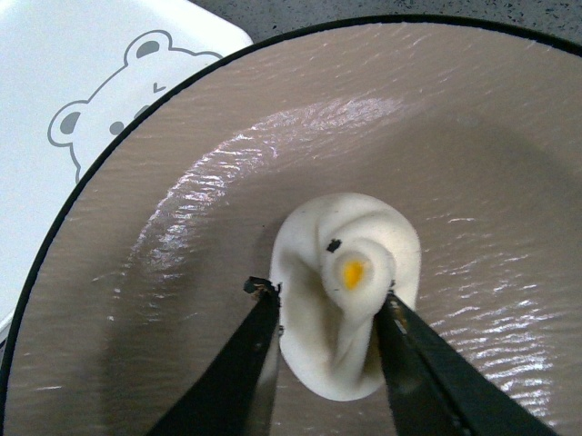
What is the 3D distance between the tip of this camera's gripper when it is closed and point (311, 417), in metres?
0.038

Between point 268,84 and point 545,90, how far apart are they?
9.3 centimetres

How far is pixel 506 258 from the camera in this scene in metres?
0.112

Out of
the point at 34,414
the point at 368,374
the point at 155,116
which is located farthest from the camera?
the point at 155,116

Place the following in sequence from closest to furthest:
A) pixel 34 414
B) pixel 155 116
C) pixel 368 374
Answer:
pixel 368 374 → pixel 34 414 → pixel 155 116

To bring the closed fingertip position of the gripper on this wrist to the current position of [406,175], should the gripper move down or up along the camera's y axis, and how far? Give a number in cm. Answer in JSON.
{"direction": "up", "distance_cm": 3.9}

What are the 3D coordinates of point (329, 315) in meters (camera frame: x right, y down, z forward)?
(0.010, 0.023, 0.091)

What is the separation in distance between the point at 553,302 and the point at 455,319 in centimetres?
2.7

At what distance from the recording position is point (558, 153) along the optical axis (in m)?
0.110

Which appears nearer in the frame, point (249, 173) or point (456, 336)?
point (456, 336)

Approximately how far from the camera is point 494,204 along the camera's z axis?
0.119 m

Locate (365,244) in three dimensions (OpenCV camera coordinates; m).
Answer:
(0.017, 0.005, 0.081)

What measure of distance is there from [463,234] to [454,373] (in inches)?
2.48

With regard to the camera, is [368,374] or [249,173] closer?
[368,374]

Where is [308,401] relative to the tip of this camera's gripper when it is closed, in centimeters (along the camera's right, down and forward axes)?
(-0.3, 3.3, 0.9)

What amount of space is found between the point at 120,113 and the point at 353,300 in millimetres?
209

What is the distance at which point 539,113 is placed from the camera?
0.372ft

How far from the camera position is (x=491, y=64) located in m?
0.119

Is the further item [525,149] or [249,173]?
[249,173]

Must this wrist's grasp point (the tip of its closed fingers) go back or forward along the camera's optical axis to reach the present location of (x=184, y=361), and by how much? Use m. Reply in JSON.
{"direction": "forward", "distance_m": 0.027}

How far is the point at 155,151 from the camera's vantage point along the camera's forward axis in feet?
0.457

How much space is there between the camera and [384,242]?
0.277 feet

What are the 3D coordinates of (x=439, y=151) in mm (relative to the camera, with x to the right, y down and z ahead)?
(53, -26, 129)

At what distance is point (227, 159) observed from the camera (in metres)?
0.147

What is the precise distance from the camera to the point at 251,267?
0.137 meters

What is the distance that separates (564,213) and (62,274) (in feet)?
0.539
